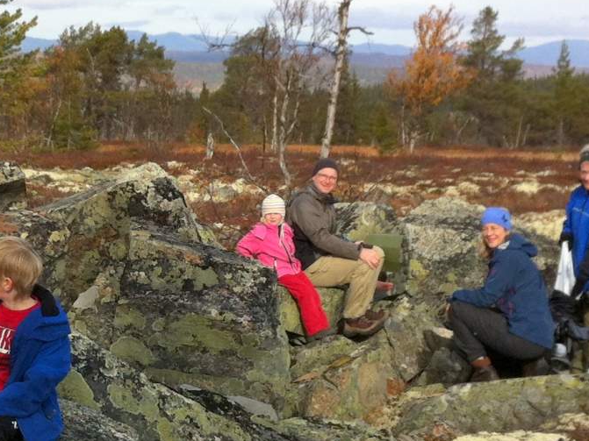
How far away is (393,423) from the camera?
7894 mm

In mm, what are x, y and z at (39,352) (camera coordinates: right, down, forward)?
(-1369, 705, 4417)

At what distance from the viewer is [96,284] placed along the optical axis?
810 centimetres

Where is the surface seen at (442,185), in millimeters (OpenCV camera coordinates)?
(5084, -1208, 30682)

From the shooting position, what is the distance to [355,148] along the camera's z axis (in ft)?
173

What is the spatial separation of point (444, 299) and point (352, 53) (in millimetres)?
9639

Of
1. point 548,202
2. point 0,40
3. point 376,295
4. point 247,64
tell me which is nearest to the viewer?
point 376,295

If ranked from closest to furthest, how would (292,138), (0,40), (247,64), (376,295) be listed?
(376,295)
(0,40)
(247,64)
(292,138)

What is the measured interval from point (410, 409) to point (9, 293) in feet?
15.1

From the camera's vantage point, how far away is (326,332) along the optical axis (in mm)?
9031

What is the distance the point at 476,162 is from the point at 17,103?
22.1 m

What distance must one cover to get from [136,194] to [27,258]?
4.77 m

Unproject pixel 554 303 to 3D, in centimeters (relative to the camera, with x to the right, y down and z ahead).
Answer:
(273, 90, 943)

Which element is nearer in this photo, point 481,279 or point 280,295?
point 280,295

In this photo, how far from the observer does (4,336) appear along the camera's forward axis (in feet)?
14.8

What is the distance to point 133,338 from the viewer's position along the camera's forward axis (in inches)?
301

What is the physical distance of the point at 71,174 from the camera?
32.0 meters

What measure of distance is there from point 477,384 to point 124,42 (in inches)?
2387

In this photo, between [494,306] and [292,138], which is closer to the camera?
[494,306]

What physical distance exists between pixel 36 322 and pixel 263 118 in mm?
34851

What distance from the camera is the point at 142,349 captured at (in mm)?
7591

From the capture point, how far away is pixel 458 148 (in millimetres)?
58491

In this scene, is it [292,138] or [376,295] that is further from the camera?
[292,138]
